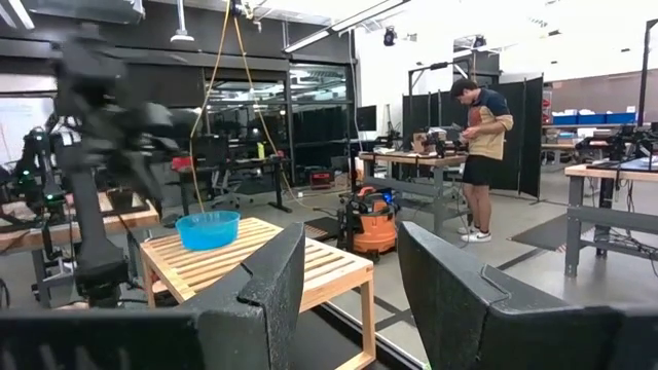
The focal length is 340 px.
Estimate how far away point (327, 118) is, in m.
5.277
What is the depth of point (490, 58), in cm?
511.2
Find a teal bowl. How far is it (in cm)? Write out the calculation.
Position in the image: (208, 228)
Endpoints: (179, 234), (237, 226)
Apparent span = sqrt((237 - 179)**2 + (234 - 226)**2) = 59 px
True span ~ 10.3 cm
Distance = focal length * true span / apparent span = 340 * 10.3 / 59 = 59.4 cm
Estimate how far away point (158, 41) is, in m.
3.999
